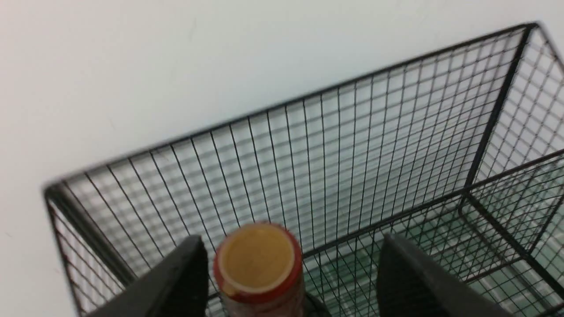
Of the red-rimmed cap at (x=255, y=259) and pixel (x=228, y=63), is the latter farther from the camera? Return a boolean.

True

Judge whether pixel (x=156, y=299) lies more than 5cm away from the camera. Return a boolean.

True

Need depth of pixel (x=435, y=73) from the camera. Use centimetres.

About 30.1cm

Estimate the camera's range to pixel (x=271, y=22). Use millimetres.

About 220mm

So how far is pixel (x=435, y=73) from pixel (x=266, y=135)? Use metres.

About 0.137m

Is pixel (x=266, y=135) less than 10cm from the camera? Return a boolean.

False

